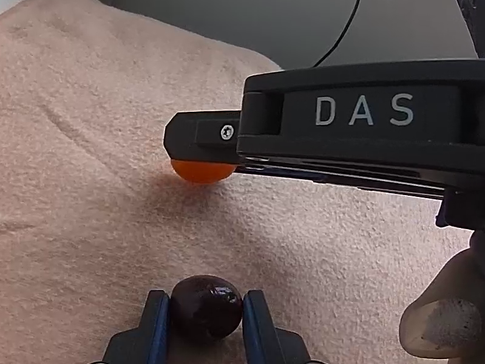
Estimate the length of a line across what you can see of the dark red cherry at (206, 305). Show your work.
Physical span ≈ 2.3 cm
Edge pixels: (206, 274), (206, 344)
Span in pixels = 344 - 274 = 70 px
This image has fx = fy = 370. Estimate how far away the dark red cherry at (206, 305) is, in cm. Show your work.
Distance = focal length · physical span / span in pixels = 370 · 2.3 / 70 = 12.2 cm
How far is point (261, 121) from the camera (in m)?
0.08
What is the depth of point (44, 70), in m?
0.17
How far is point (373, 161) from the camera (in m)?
0.06
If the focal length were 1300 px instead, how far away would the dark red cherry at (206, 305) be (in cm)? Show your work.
Distance = focal length · physical span / span in pixels = 1300 · 2.3 / 70 = 42.7 cm
